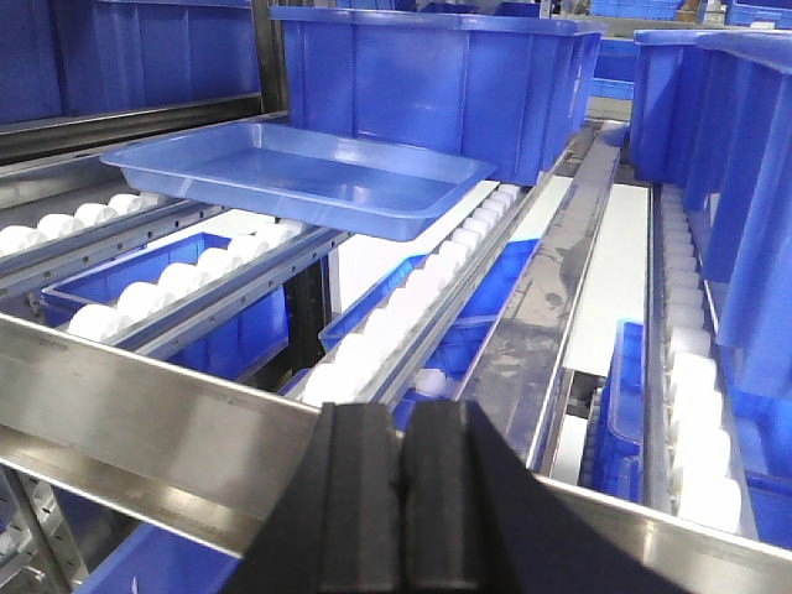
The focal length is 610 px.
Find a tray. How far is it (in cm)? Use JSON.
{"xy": [311, 173], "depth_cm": 68.1}
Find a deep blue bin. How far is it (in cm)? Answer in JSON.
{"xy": [421, 74], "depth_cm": 69.3}
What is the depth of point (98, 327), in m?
0.35
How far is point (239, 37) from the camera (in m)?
0.96
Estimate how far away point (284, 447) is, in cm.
26.0
